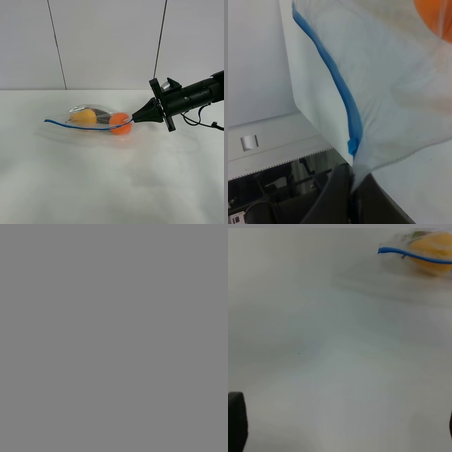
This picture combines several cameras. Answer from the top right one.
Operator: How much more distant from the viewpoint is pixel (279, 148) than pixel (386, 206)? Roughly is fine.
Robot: around 106 cm
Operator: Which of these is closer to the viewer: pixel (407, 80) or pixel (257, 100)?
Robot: pixel (407, 80)
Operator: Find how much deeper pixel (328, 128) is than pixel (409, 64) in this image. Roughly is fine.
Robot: around 20 cm
